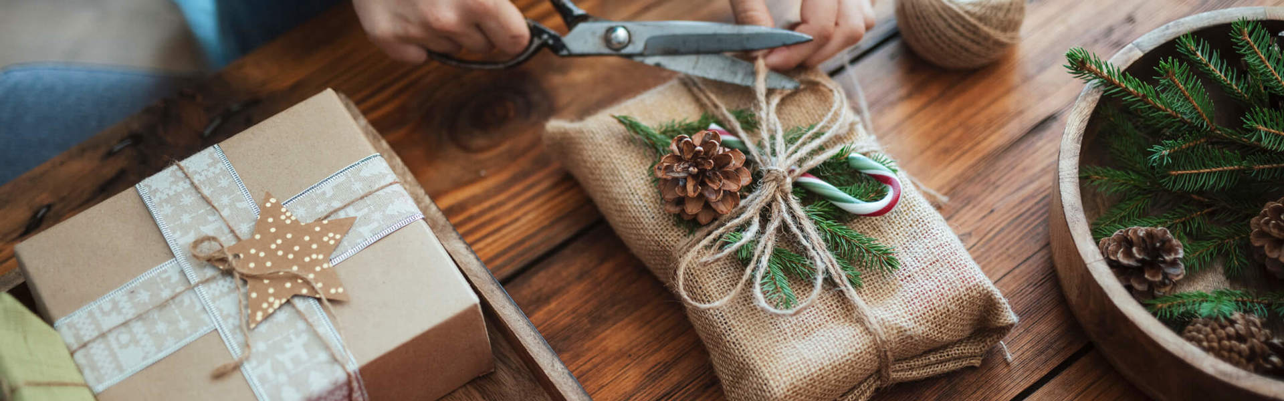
The fir sprig at (816, 208) has a width of 82mm.
Width-wise, the polka dot star tag at (288, 258) comes in at 64mm.
